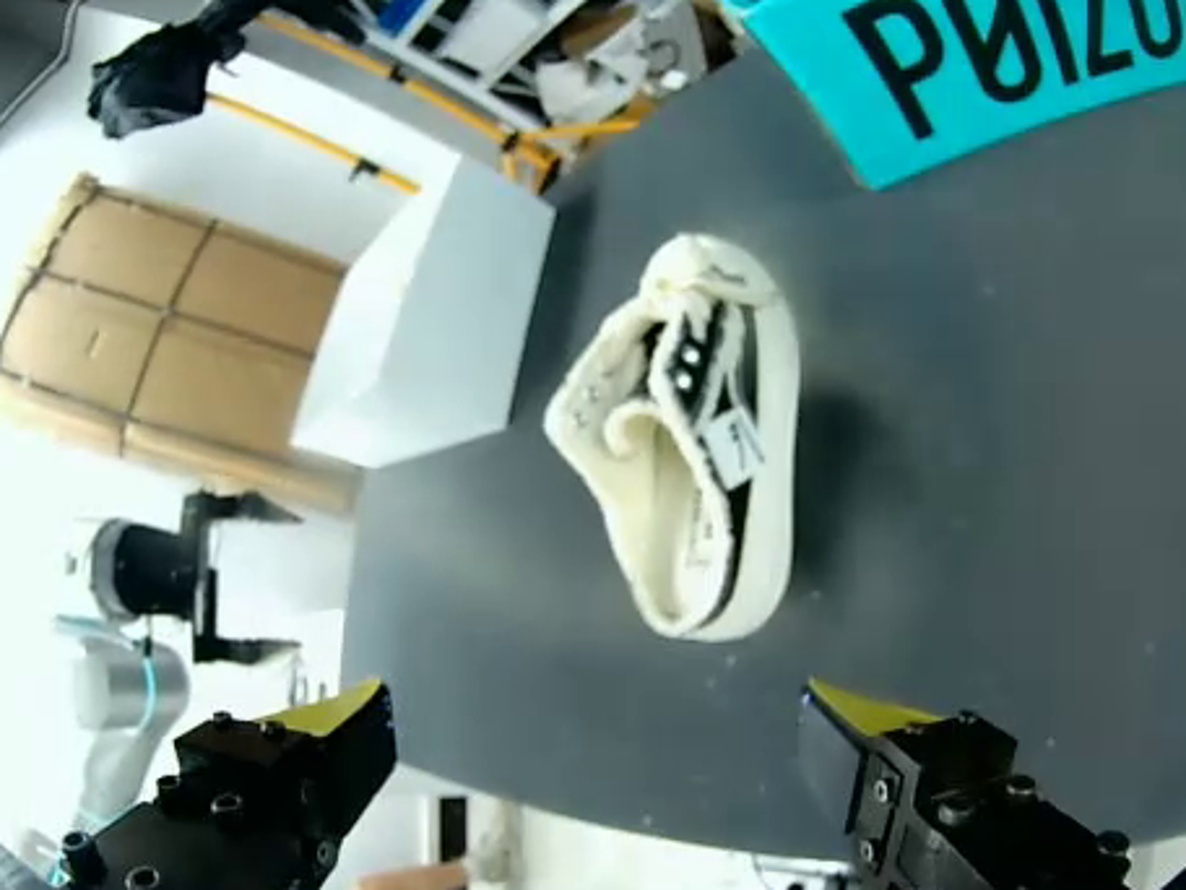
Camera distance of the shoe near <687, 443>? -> Looks like 0.247 m.
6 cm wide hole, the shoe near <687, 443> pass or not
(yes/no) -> No
